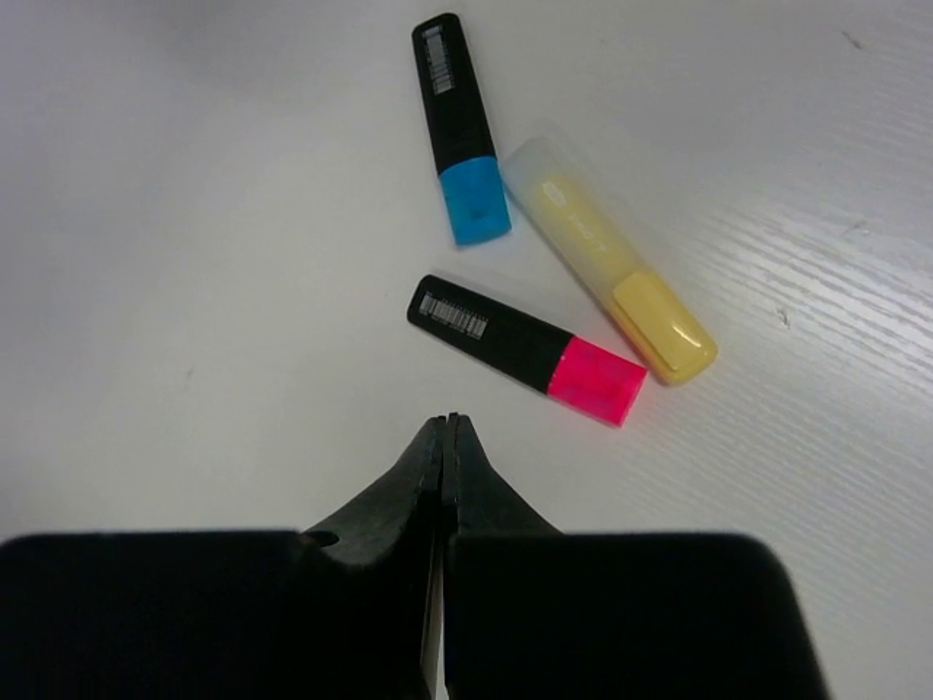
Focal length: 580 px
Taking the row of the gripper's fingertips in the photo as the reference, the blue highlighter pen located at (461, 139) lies above it.
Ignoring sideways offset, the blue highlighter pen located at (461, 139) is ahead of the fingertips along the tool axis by 15.0 centimetres.
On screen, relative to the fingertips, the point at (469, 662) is lower.
